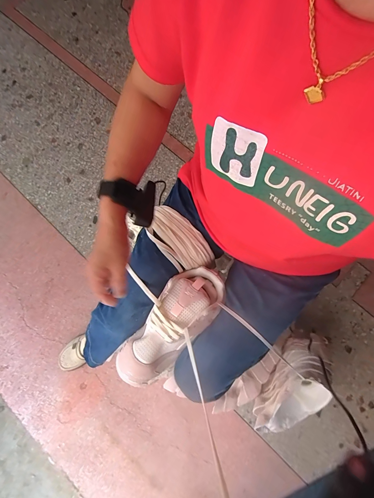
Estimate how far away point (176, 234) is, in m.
0.466
